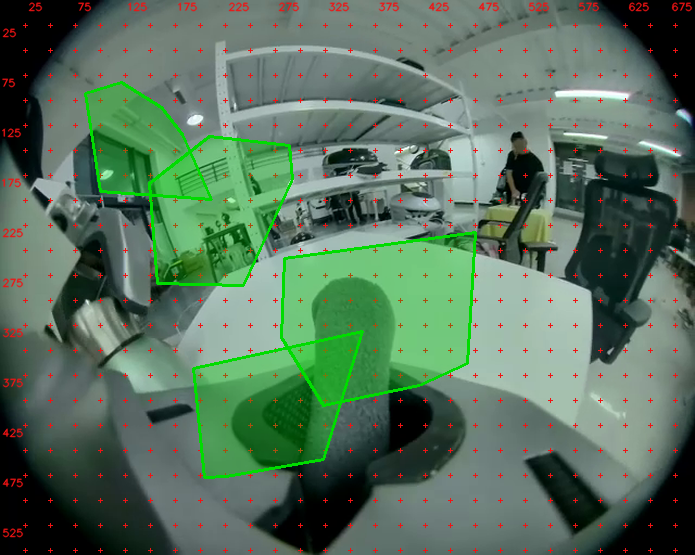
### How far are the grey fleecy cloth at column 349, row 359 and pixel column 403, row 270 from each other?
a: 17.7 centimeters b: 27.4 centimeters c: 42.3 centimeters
b

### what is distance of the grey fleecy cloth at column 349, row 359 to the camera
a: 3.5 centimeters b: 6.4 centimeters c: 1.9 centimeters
b

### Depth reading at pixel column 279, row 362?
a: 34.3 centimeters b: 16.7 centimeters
b

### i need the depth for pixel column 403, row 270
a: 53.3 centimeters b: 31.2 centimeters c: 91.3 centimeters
b

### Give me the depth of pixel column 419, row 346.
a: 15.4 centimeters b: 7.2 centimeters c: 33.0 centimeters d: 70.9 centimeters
a

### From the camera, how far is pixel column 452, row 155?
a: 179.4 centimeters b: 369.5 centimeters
b

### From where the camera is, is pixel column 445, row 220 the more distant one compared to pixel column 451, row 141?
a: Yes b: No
b

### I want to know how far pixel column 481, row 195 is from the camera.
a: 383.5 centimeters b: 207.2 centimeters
a

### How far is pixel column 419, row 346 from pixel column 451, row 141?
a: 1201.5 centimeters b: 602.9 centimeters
b

